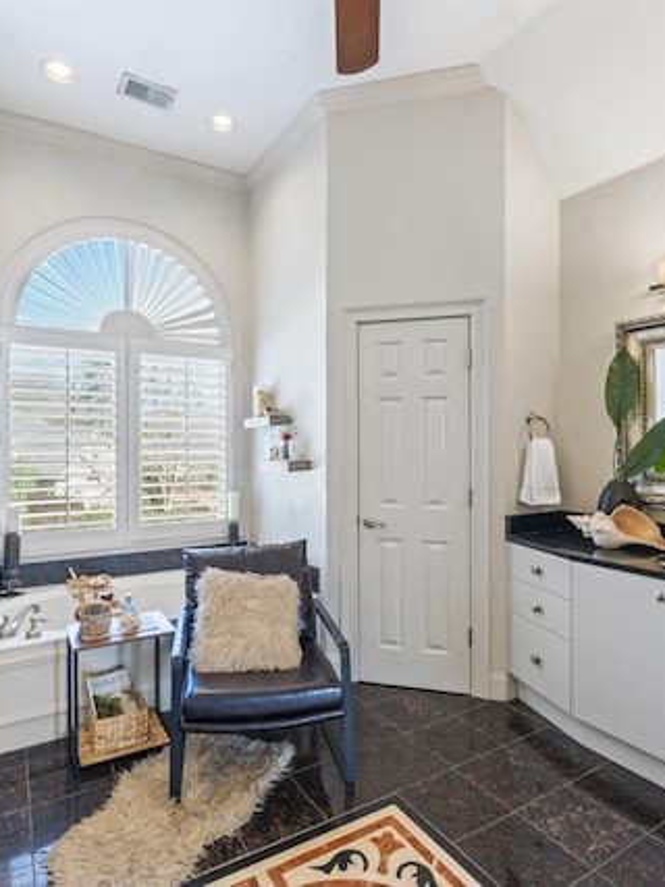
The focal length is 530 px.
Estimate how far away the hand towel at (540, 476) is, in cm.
276.0
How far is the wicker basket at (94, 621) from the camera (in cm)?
239.8
